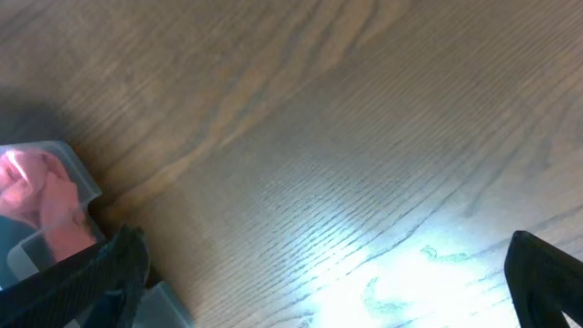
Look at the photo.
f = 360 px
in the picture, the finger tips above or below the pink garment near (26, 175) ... below
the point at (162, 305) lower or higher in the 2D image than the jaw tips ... lower
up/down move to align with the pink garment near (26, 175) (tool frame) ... down 8.3 cm
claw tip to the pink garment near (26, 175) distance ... 30.4 cm
